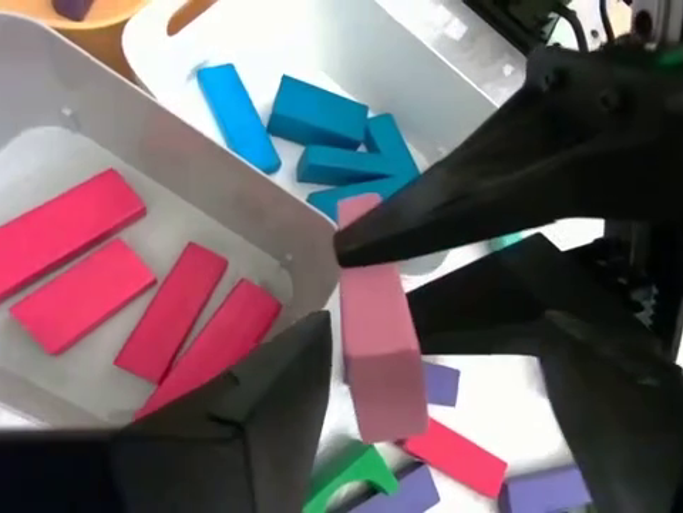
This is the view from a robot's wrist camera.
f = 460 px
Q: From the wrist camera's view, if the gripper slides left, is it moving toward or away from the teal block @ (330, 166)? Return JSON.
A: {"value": "toward"}
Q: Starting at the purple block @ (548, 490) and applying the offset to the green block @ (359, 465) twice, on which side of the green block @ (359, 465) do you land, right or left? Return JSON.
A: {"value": "left"}
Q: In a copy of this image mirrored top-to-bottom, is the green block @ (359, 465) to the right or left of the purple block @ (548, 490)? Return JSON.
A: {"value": "left"}
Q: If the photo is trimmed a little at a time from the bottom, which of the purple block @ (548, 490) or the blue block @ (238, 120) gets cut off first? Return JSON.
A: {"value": "the purple block"}
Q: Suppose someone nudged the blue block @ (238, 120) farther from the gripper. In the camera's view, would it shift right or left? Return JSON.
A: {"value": "left"}
